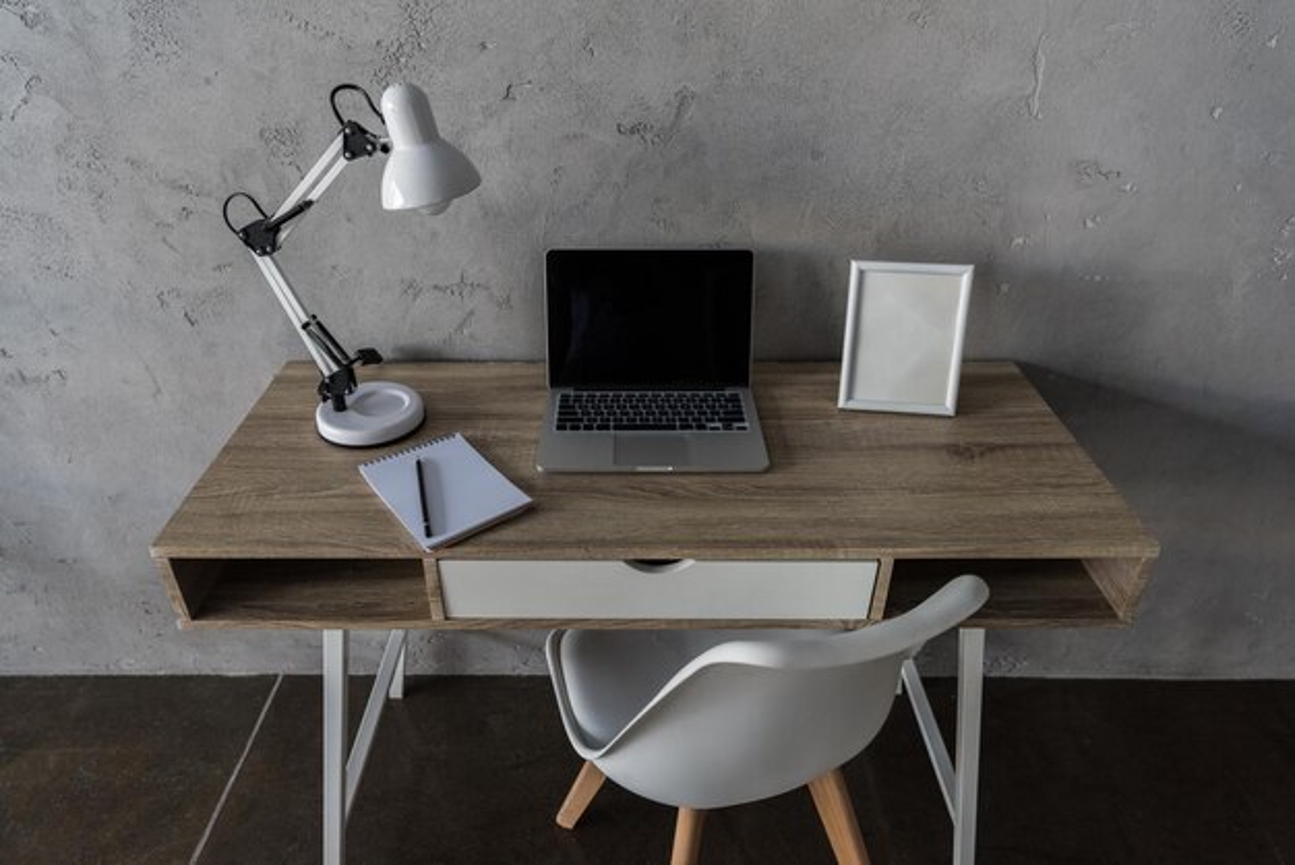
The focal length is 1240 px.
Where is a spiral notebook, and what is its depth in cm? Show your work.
Position in the image: (443, 489)
Edge pixels: (360, 472), (528, 505)
Apparent size = √((528 - 360)² + (505 - 472)²) = 171 px
Real size ≈ 22.5 cm
Depth = focal length × real size / apparent size = 1240 × 22.5 / 171 = 163.2 cm
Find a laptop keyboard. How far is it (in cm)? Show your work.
Position in the image: (652, 412)
Edge pixels: (559, 410), (745, 412)
Apparent size = √((745 - 559)² + (412 - 410)²) = 186 px
Real size ≈ 27.1 cm
Depth = focal length × real size / apparent size = 1240 × 27.1 / 186 = 180.7 cm
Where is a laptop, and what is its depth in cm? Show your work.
Position in the image: (650, 363)
Edge pixels: (625, 251), (673, 470)
Apparent size = √((673 - 625)² + (470 - 251)²) = 224 px
Real size ≈ 33.2 cm
Depth = focal length × real size / apparent size = 1240 × 33.2 / 224 = 183.8 cm
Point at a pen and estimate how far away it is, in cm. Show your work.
Position in the image: (423, 499)
Edge pixels: (418, 458), (429, 537)
Apparent size = √((429 - 418)² + (537 - 458)²) = 80 px
Real size ≈ 10.0 cm
Depth = focal length × real size / apparent size = 1240 × 10.0 / 80 = 155.0 cm
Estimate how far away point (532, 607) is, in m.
1.619
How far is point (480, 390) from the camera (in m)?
1.908
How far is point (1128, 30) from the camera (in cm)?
174.1
